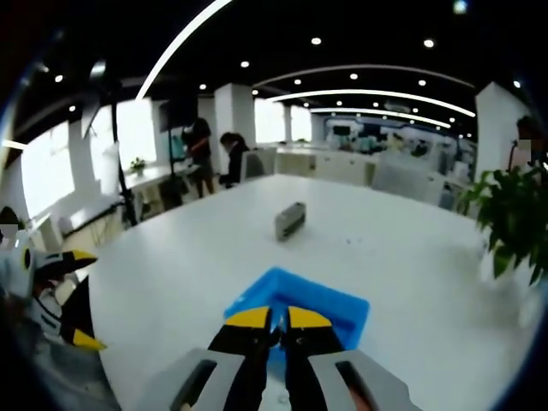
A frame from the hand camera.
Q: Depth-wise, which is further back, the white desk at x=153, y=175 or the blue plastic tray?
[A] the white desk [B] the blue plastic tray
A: [A] the white desk
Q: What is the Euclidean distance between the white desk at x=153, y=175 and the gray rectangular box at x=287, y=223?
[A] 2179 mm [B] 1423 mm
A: [A] 2179 mm
